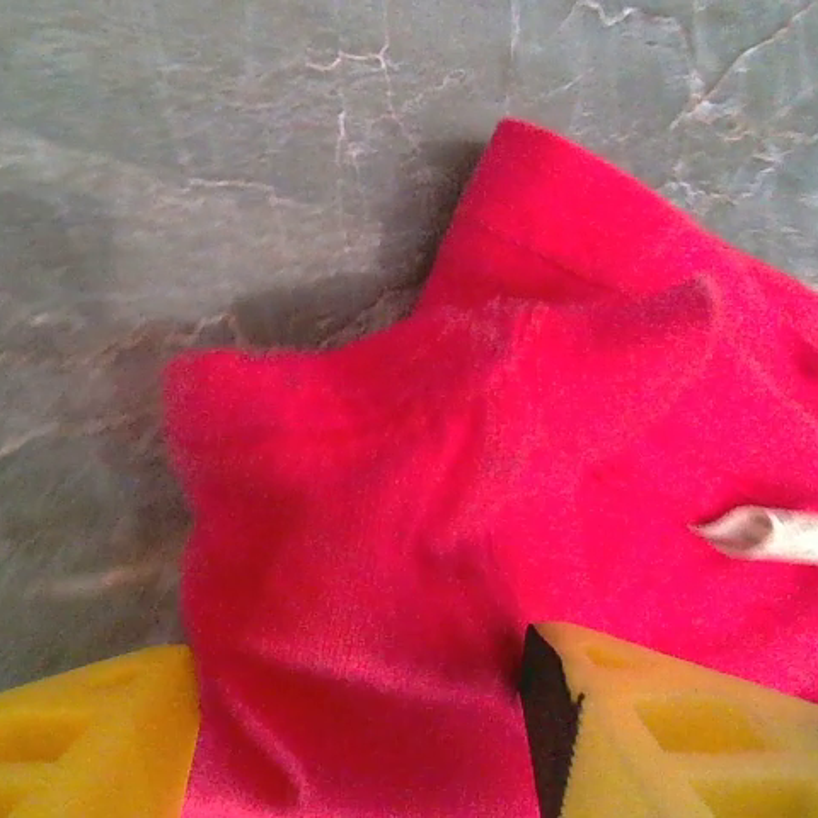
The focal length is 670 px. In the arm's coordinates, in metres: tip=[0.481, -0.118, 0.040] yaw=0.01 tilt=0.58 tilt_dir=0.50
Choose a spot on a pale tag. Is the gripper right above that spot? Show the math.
Pale tag: at (776, 535)
Where the gripper would land: (358, 658)
Error right in the image ≈ 0.093 m
Error up in the image ≈ 0.001 m
Image right, in the arm's axes = (cos(yaw), sin(yaw)) = (cos(0.01), sin(0.01)) = (1.000, 0.010)
Image up, in the arm's axes = (-sin(yaw), cos(yaw)) = (-0.010, 1.000)
Move = error right * image right + error up * image up = 0.093 * (1.000, 0.010) + 0.001 * (-0.010, 1.000) = (0.093, 0.002) m
Target = tip + move = (0.481, -0.118) + (0.093, 0.002) = (0.574, -0.116) m
Distance to move = sqrt(0.093^2 + 0.002^2) = 0.093 m
Lined up (within 0.02 m)? 0.093 >= 0.02, so no
